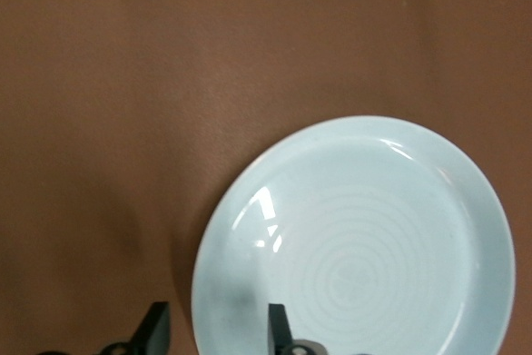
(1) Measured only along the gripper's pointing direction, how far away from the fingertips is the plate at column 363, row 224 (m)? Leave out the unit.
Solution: 0.039
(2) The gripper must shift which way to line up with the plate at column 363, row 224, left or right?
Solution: right
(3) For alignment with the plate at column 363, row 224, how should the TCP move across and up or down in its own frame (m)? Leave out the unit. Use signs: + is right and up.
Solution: [0.079, 0.039]
